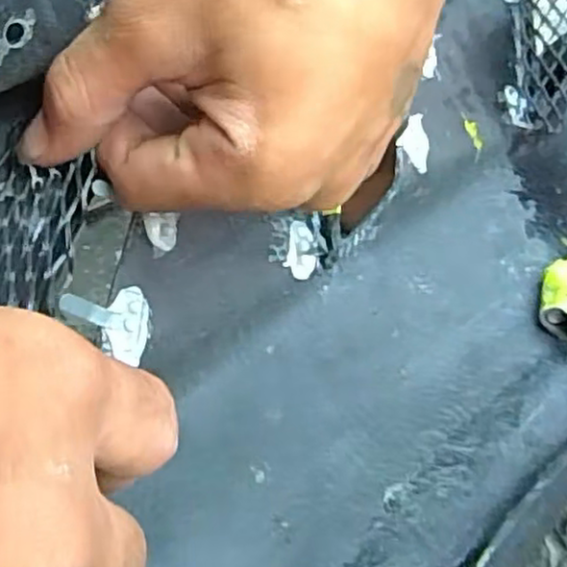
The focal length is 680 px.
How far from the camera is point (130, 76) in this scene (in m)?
0.168

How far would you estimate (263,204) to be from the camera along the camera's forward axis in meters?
0.168

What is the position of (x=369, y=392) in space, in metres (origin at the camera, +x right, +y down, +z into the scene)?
(0.027, 0.034, 0.255)

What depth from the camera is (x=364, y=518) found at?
228 mm

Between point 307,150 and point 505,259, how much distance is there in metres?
0.166

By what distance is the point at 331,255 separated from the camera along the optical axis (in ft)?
0.862

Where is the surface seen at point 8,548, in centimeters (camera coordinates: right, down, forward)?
(-4.0, 3.7, 10.0)

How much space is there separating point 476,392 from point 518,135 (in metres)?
0.128

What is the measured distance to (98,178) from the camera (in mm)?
194

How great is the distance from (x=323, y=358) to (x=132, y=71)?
5.02 inches

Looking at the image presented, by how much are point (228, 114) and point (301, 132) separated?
0.018m

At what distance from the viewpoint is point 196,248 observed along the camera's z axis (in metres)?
0.222

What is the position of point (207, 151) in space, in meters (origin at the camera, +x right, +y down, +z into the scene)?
(-0.019, -0.033, 0.167)

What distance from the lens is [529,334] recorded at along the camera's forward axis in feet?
0.945

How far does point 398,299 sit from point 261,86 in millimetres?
138

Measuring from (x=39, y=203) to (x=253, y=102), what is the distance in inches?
3.02

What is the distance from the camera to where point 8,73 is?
0.174 m

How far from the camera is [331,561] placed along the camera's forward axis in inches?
8.58
